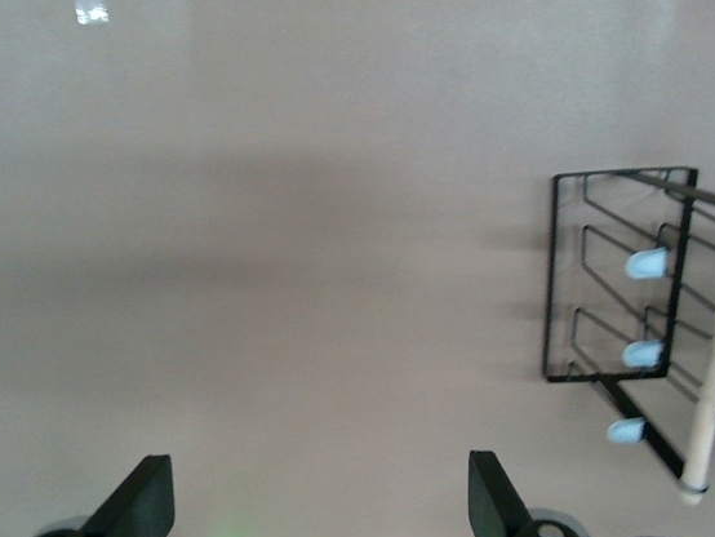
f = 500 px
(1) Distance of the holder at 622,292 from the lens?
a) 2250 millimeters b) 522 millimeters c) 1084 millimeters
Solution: b)
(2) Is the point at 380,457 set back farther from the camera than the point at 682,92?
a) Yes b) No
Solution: a)
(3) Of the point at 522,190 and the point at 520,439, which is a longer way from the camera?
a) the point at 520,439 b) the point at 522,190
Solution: a)
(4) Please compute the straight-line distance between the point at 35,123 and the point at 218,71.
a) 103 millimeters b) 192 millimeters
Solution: b)
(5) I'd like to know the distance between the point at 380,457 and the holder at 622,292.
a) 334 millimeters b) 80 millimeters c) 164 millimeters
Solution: a)
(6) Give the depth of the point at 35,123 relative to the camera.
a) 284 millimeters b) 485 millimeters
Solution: b)
